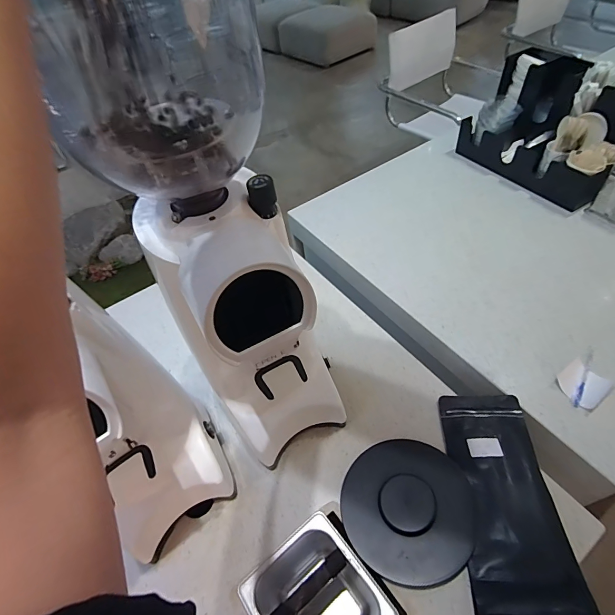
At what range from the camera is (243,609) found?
0.49 m

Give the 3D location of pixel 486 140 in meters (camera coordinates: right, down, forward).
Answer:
(0.495, -0.459, 1.007)

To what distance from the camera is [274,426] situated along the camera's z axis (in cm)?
61.2

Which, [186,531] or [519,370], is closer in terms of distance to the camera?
[186,531]

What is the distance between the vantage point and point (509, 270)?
803 millimetres

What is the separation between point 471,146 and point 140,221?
3.267 feet

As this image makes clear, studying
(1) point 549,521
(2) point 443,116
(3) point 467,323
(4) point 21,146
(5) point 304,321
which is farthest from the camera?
(2) point 443,116

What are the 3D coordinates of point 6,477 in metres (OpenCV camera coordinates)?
(-0.089, 0.050, 0.106)

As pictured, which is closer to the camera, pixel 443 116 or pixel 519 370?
pixel 519 370

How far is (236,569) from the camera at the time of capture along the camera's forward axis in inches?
20.38

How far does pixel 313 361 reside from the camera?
0.64 meters

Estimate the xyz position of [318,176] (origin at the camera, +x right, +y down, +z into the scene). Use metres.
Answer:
(0.071, -0.854, 2.404)

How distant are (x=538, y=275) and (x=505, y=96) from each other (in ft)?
1.86

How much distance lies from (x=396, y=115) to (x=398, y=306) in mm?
1204

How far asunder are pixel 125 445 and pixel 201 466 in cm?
13.8

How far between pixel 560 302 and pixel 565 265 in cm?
12.1

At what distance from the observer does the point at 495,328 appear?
72.0 cm

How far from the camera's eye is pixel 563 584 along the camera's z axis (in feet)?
1.42

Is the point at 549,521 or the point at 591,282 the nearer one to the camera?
the point at 549,521

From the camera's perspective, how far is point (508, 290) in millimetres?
770

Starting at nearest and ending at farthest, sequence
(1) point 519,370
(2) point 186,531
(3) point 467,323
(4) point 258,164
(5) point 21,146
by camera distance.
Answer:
1. (5) point 21,146
2. (2) point 186,531
3. (1) point 519,370
4. (3) point 467,323
5. (4) point 258,164

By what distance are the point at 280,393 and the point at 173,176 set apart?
0.39m

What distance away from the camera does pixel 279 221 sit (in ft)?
1.41
